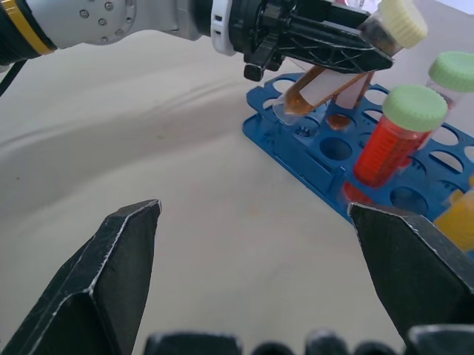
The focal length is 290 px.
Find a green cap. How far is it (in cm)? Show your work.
Pixel: (415, 107)
Edges: (388, 94), (442, 121)
Size in the image = √((442 - 388)² + (121 - 94)²) = 60 px
Physical size ≈ 3.5 cm
Distance from the camera = focal length × physical size / size in the image = 290 × 3.5 / 60 = 16.9 cm
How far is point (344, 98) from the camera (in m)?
0.278
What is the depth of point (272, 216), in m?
0.258
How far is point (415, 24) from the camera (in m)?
0.171
